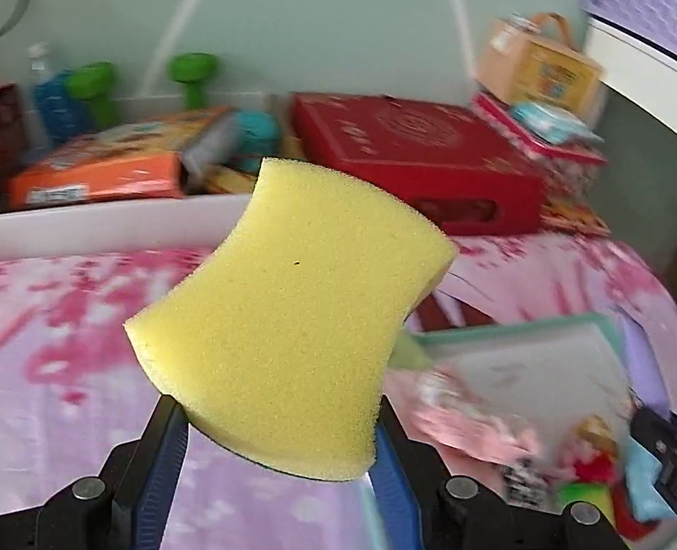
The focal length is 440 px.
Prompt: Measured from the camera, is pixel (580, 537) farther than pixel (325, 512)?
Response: No.

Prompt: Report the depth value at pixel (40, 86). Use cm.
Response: 47.2

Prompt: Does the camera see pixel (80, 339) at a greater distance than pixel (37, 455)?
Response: Yes.

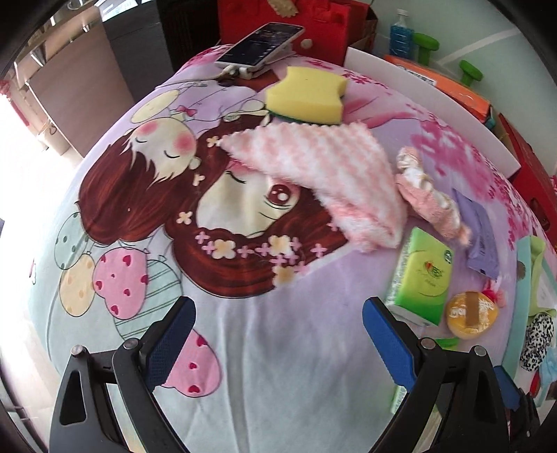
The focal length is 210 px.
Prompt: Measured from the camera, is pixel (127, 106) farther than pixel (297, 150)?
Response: Yes.

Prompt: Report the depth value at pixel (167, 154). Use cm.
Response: 17.4

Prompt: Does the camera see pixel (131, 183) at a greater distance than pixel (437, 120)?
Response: No.

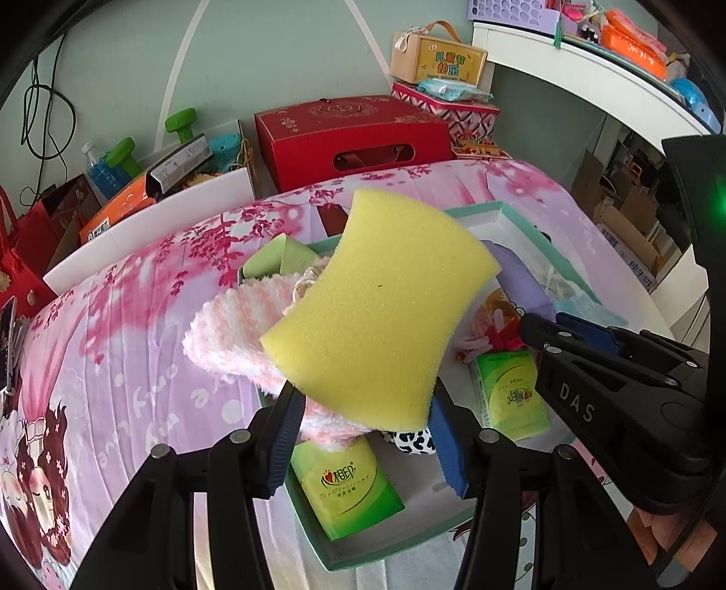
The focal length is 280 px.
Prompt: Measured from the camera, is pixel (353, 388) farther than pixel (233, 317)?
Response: No.

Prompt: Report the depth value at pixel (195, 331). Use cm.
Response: 18.1

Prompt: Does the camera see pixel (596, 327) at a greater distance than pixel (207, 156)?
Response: No.

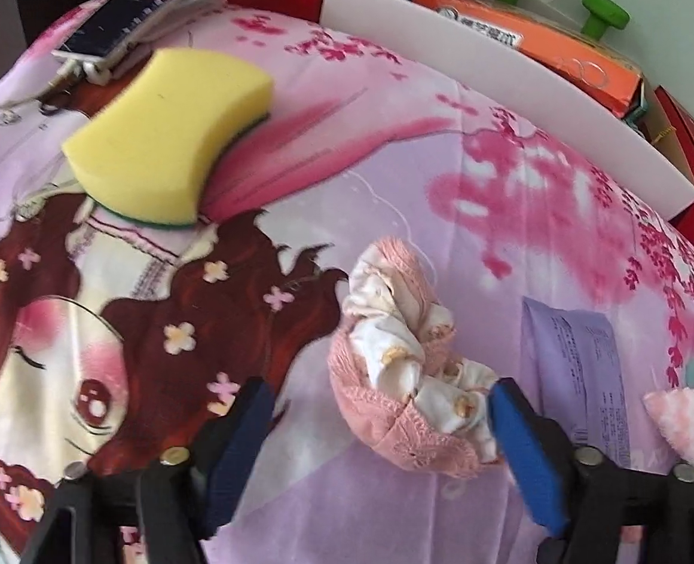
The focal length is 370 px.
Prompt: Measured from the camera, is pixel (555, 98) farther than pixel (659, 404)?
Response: Yes.

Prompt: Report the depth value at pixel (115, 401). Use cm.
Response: 11.7

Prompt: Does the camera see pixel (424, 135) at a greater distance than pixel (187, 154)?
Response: Yes.

